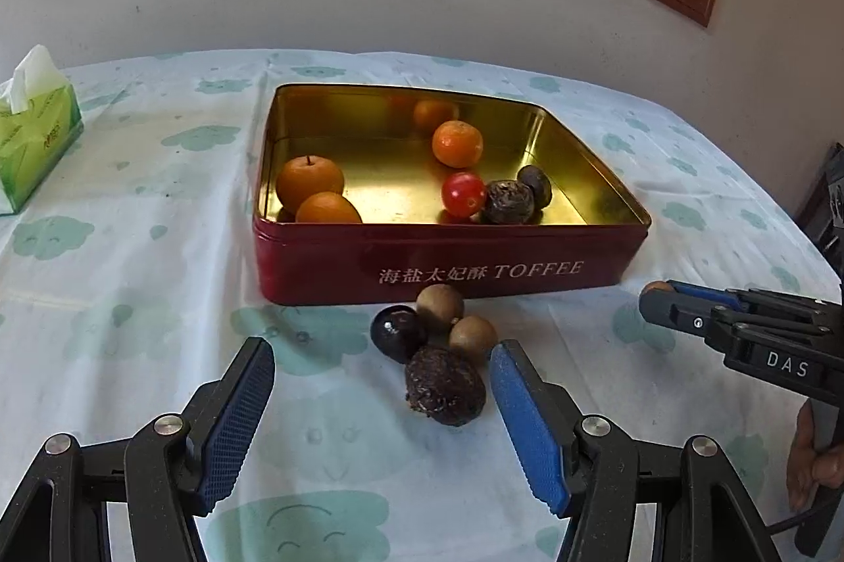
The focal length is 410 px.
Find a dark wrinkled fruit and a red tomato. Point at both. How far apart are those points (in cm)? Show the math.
Dark wrinkled fruit: pixel (445, 388), depth ≈ 14.5 cm
Red tomato: pixel (464, 192), depth ≈ 25.5 cm
Gap in the image plane ≈ 9.1 cm
Depth gap = 25.5 − 14.5 = 11.0 cm
Straight-line distance = √(gap in the image plane² + depth gap²) = √(9.1² + 11.0²) = 14.3 cm
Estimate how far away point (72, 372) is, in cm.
14.3
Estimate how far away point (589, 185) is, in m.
0.281
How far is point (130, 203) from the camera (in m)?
0.240
